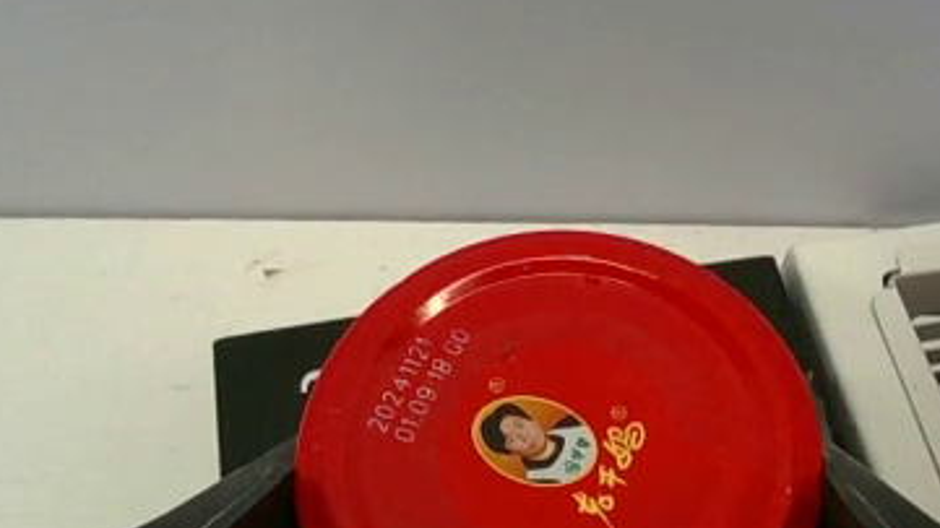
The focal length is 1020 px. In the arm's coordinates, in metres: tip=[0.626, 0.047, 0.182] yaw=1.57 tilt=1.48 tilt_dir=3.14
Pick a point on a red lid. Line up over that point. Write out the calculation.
Red lid: pixel (563, 435)
Spot straight below the gripper: (564, 466)
Gap right in the image ≈ -0.001 m
Gap up in the image ≈ -0.008 m (measured in the arm's xy plane; from this camera angle, the point appears above the landing spot)
Image right, in the arm's axes = (cos(yaw), sin(yaw)) = (cos(1.57), sin(1.57)) = (0.001, 1.000)
Image up, in the arm's axes = (-sin(yaw), cos(yaw)) = (-1.000, 0.001)
Move = gap right * image right + gap up * image up = -0.001 * (0.001, 1.000) + (-0.008) * (-1.000, 0.001) = (0.008, -0.001) m
Target = tip + move = (0.626, 0.047) + (0.008, -0.001) = (0.634, 0.046) m
Length of the move = sqrt(0.008^2 + (-0.001)^2) = 0.008 m
Lined up to begin with (within 0.02 m)? 0.008 < 0.02, so yes
